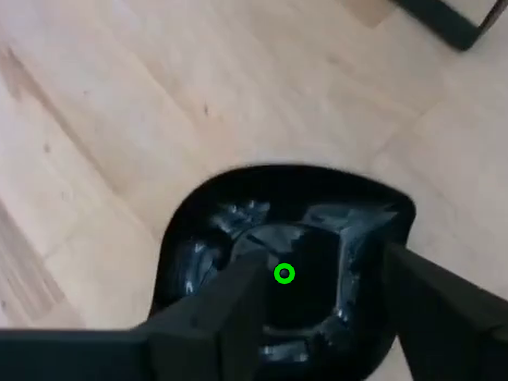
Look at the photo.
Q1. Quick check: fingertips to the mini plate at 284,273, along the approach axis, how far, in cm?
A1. about 2.7 cm

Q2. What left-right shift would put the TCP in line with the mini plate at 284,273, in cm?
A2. left 1.2 cm

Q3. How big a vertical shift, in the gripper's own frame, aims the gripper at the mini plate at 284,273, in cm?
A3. down 2.3 cm

